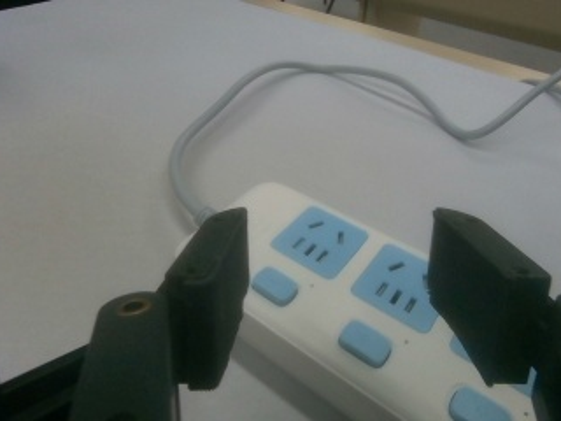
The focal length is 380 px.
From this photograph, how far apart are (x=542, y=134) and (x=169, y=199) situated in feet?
0.960

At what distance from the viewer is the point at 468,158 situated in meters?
0.270

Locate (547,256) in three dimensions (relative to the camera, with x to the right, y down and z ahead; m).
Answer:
(0.151, 0.026, 0.204)

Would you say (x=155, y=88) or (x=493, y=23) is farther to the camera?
(x=493, y=23)

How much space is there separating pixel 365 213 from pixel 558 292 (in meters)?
0.109

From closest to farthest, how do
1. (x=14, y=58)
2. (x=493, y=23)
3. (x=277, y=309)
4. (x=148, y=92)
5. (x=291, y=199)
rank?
(x=277, y=309) < (x=291, y=199) < (x=148, y=92) < (x=14, y=58) < (x=493, y=23)

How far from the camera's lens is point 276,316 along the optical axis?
147 mm

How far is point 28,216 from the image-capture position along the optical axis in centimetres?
23.0

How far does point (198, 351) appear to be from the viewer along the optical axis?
0.236ft

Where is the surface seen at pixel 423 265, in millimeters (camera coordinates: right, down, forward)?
(62, 24, 161)

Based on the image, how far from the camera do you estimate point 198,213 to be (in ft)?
0.670

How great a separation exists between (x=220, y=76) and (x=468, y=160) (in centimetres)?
23.3

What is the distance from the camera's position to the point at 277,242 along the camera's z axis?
0.174m

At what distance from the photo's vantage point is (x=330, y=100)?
0.330m

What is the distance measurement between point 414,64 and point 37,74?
366 mm

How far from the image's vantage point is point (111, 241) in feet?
0.704

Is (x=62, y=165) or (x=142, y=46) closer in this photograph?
(x=62, y=165)

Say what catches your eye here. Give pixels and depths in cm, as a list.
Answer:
- strip [321,264]: 16.4 cm
